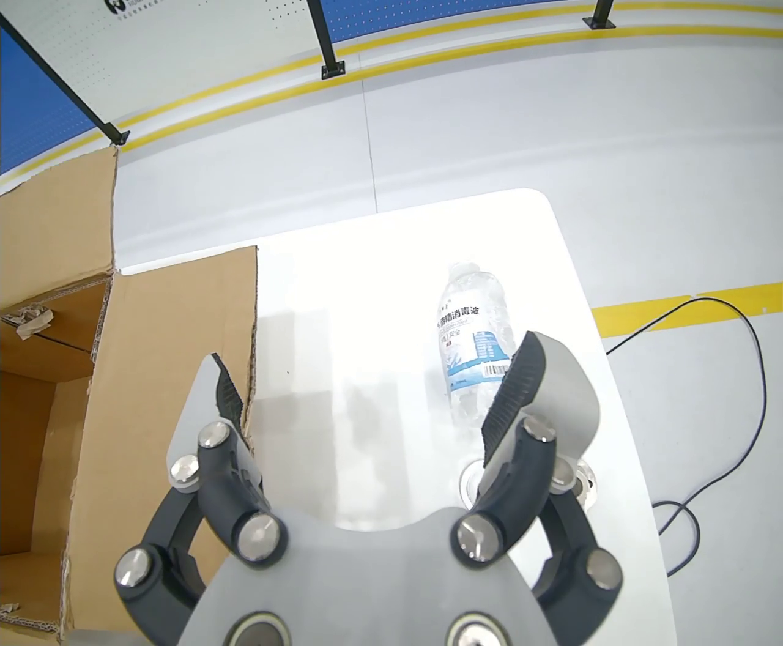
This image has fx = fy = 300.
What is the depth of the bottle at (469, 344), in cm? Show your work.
Physical size ≈ 6.8 cm
Edge pixels: (439, 350), (513, 336)
Size in the image = √((513 - 439)² + (350 - 336)²) = 75 px
Distance from the camera = focal length × physical size / size in the image = 300 × 6.8 / 75 = 27.2 cm
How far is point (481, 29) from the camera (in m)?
1.469
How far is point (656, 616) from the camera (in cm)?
21.3
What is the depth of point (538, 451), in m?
0.074
